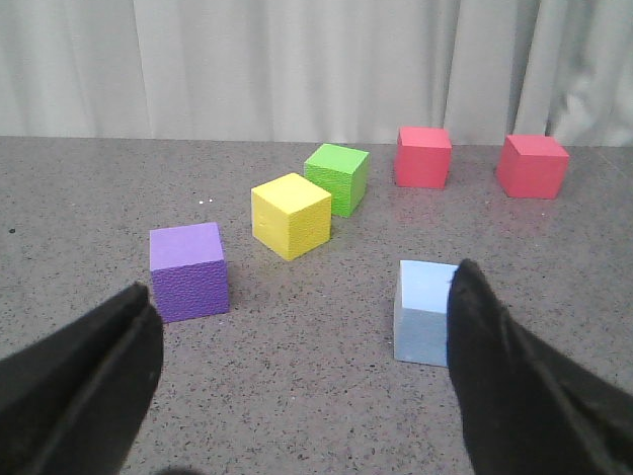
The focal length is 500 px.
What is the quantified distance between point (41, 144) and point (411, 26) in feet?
1.826

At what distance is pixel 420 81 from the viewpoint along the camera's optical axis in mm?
715

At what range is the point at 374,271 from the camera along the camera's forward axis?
0.509 meters

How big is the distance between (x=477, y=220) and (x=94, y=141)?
1.828 feet

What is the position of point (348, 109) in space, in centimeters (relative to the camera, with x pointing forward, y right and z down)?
(73.5, 4.9, -19.1)

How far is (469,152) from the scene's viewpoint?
2.454 ft

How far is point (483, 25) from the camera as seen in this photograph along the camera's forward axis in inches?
25.87

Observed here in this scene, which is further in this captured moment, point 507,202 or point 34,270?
point 507,202

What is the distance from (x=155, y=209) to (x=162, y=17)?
0.268m

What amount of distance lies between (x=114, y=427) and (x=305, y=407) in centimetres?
30.4

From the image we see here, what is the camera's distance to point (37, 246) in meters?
0.527

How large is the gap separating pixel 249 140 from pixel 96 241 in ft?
0.989

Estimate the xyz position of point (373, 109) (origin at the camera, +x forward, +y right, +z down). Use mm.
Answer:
(736, 85, -191)

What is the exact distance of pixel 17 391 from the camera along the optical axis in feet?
0.221

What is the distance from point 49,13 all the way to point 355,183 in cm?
47.4

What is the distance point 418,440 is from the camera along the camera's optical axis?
359 mm

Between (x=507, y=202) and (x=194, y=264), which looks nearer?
(x=194, y=264)

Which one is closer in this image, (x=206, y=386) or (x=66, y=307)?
(x=206, y=386)

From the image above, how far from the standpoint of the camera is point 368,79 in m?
0.709

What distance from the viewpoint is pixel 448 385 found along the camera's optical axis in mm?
398

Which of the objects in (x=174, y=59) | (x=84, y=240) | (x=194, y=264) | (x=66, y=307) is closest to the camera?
(x=194, y=264)

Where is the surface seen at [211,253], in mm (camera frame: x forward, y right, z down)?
(426, -90, 14)

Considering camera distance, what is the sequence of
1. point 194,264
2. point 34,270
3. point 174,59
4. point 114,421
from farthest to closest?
point 174,59 → point 34,270 → point 194,264 → point 114,421
